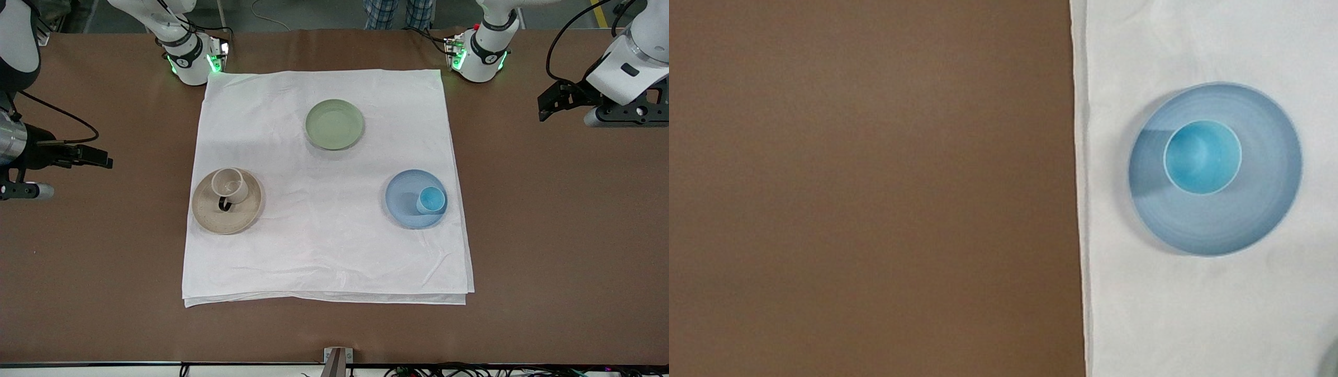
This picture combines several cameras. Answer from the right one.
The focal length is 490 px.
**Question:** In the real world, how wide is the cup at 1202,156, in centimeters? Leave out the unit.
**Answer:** 8.8

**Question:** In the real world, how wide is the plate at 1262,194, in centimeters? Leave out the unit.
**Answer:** 20.0

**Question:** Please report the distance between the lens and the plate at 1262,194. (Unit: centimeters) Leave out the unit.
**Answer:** 57.5

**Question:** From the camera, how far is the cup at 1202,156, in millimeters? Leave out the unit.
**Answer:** 569

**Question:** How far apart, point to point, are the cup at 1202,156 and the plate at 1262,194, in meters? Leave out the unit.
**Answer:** 0.085

